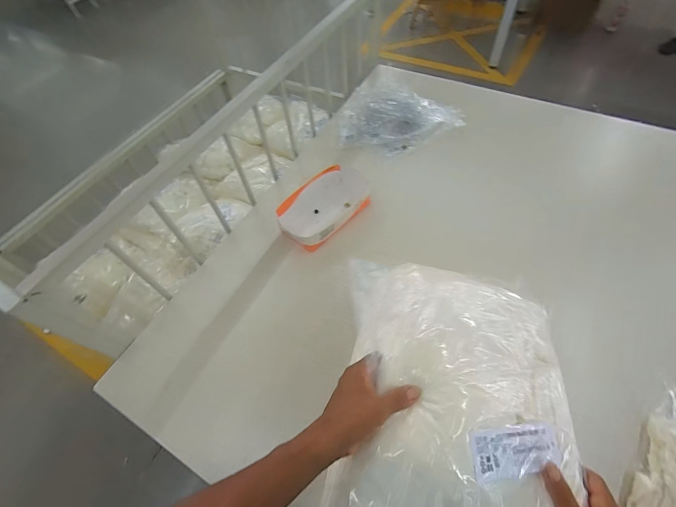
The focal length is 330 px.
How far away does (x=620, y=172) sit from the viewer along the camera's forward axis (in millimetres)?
1541

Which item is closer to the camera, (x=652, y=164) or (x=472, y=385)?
(x=472, y=385)

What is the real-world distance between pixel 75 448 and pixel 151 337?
89.6 cm

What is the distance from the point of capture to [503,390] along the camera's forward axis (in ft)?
1.335

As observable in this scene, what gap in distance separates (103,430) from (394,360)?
1275 mm

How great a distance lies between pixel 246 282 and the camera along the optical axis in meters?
0.695

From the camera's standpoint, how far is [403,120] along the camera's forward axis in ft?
2.966

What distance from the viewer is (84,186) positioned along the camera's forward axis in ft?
3.830

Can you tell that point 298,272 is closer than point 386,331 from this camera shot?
No

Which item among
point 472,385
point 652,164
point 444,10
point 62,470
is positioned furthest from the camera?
point 444,10

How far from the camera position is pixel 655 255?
1503 mm

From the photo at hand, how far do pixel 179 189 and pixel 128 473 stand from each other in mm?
1000

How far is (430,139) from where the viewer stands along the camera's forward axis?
861 millimetres

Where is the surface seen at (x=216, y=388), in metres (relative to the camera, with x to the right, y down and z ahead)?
(-0.218, 0.243, 0.588)

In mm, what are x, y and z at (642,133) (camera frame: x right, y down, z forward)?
(1340, -528, 1440)

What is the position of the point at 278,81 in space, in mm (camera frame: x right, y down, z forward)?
(-130, -379, 721)

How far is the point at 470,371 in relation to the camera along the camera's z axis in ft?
1.343

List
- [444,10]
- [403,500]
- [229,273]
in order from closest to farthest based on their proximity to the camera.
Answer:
[403,500] → [229,273] → [444,10]

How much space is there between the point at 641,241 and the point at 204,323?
1926mm

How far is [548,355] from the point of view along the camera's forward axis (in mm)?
468

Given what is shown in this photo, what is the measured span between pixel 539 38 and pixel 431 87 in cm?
174.3

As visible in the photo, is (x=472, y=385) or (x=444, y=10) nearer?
(x=472, y=385)

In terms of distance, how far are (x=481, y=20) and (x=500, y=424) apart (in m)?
2.713
